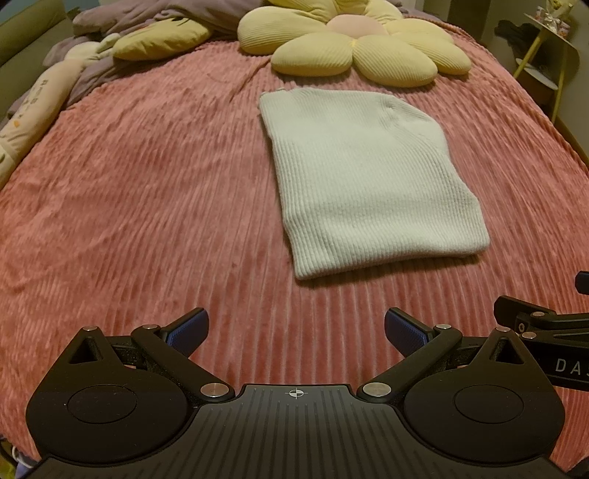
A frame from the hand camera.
> Depth reading at point (453,198)?
approximately 9.8in
> Could you tell me how far apart point (260,240) and point (225,97) really are?
approximately 11.6in
> What is the depth value of point (249,334)?
approximately 9.0in
